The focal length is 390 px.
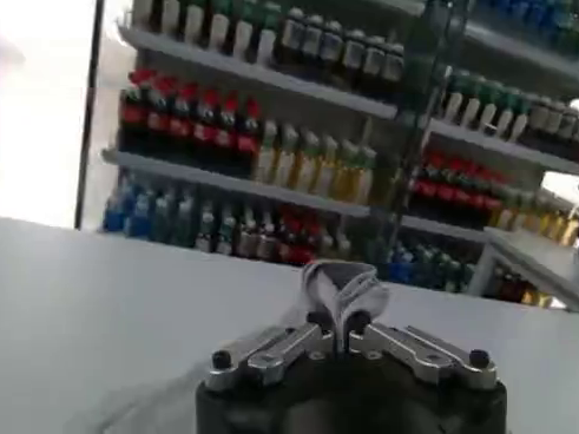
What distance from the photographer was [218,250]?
134.6 centimetres

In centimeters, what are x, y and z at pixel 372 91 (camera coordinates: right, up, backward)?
(29.0, 43.9, -135.0)

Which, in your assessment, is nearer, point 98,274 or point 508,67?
point 98,274

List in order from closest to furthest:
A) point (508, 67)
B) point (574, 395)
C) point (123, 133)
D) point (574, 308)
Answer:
point (574, 395)
point (574, 308)
point (123, 133)
point (508, 67)

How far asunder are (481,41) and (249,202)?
1.011 m

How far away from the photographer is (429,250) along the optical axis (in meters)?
1.542

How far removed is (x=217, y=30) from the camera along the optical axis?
1189 millimetres

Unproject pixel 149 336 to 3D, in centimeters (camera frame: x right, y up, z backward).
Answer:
(-13.2, -11.3, -37.4)

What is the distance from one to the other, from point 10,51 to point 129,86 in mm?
794

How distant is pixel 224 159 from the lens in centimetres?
129.3

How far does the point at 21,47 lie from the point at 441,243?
1914 mm

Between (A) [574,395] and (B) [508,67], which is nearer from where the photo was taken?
(A) [574,395]

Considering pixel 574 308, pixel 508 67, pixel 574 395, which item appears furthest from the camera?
pixel 508 67

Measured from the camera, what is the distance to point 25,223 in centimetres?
52.4

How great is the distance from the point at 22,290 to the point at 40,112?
5.355 feet

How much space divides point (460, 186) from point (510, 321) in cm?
92.4

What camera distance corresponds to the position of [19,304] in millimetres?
373

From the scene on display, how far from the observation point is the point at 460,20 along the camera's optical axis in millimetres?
1150

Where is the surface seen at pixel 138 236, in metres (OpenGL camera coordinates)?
(-0.488, -0.063, -1.296)

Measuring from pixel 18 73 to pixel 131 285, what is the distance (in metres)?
1.681

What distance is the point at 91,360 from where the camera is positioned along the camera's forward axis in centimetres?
32.9

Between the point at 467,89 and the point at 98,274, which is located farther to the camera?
the point at 467,89

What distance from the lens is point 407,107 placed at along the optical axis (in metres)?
1.263
